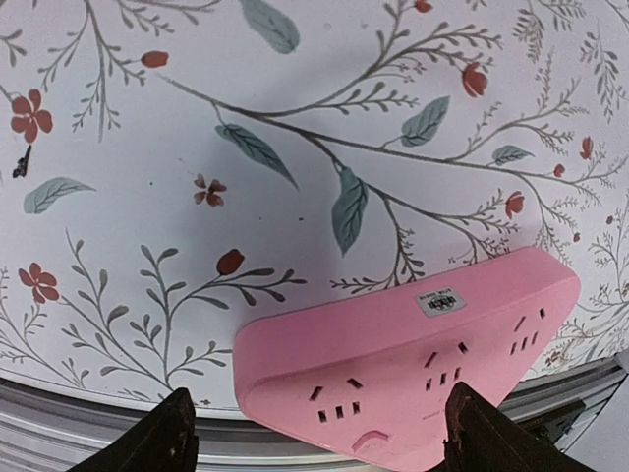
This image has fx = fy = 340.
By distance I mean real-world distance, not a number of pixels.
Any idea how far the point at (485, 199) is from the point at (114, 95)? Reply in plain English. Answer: About 137 mm, straight-line.
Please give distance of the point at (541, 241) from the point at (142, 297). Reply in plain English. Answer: It comes to 177 mm.
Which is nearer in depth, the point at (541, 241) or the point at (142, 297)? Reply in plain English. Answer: The nearer one is the point at (142, 297).
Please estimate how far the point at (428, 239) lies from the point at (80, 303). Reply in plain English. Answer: I get 137 mm.
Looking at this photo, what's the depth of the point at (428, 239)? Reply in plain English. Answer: 124 mm.
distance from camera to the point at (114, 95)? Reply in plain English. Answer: The depth is 83 mm.
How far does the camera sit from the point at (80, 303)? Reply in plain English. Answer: Approximately 105 mm.
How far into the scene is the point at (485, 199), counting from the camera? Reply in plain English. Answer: That's 123 mm.
